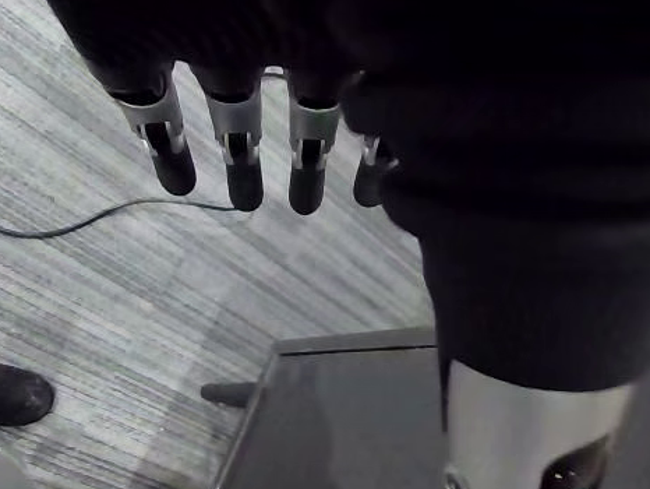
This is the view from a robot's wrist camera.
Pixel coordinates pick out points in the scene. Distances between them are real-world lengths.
line length the spot at pixel (126, 330) to the spot at pixel (50, 104): 0.316 metres.
distance from camera to the spot at pixel (126, 330): 0.567 metres.
camera range to the spot at pixel (328, 370): 0.342 metres.
estimated depth of the spot at pixel (233, 168): 0.165 metres.
nearer the camera, the spot at pixel (49, 73) or the spot at pixel (366, 257): The spot at pixel (49, 73).
the spot at pixel (130, 355) camera depth: 0.564 metres.
Euclidean the spot at pixel (49, 73)–the spot at pixel (130, 355): 0.392 metres.
